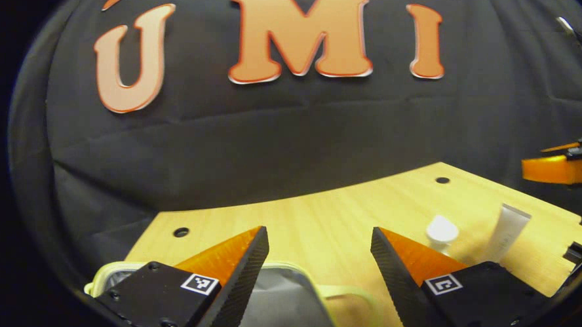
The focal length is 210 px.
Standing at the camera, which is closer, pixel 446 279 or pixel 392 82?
pixel 446 279

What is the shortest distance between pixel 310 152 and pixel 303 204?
184 mm

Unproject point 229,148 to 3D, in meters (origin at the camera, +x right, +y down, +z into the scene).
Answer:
(-0.169, -0.044, 0.558)

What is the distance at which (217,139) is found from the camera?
0.539 meters

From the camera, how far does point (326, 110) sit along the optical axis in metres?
0.557

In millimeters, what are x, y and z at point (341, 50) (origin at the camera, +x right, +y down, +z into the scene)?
(124, -337, 467)

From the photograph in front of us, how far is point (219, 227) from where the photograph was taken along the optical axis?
556mm

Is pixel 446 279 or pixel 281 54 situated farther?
pixel 281 54

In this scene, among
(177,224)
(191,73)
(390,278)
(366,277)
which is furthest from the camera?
(177,224)

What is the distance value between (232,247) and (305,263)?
337 millimetres

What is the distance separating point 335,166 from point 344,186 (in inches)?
3.90

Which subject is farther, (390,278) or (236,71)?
(236,71)

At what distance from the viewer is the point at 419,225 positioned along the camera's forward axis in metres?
0.432

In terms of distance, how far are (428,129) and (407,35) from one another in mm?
396

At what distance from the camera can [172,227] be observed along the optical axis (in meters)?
0.550

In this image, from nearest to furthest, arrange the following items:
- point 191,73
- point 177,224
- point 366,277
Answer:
point 366,277, point 191,73, point 177,224

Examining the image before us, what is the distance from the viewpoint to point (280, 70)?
0.478 meters

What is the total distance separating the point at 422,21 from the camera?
1.429 feet

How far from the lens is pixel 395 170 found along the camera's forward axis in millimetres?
702

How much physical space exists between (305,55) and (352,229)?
1.685ft

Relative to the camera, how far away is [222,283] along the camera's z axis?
0.081m

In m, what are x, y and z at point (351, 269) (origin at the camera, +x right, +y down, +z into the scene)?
(0.111, 0.242, 0.357)

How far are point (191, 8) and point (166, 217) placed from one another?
706mm
